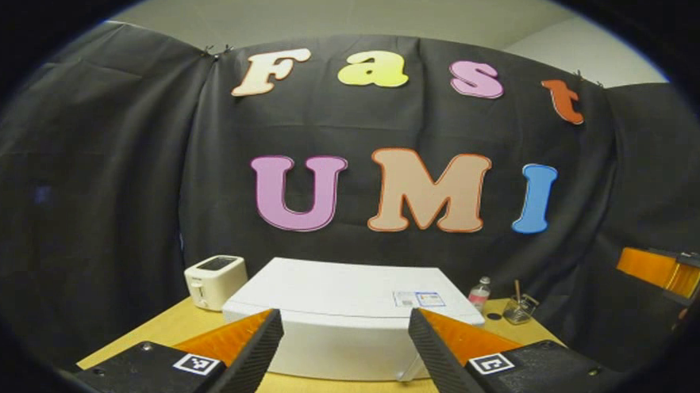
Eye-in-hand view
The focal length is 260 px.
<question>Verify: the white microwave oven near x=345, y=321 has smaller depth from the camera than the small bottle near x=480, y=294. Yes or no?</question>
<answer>yes</answer>
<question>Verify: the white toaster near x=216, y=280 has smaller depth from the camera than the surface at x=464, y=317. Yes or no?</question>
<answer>no</answer>
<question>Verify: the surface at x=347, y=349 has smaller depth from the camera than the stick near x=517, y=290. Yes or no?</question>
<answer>yes</answer>
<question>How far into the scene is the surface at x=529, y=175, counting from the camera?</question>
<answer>66.0 centimetres</answer>
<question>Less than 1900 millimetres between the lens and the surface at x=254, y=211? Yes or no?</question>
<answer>yes</answer>
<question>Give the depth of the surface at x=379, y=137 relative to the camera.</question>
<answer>73.4 centimetres</answer>
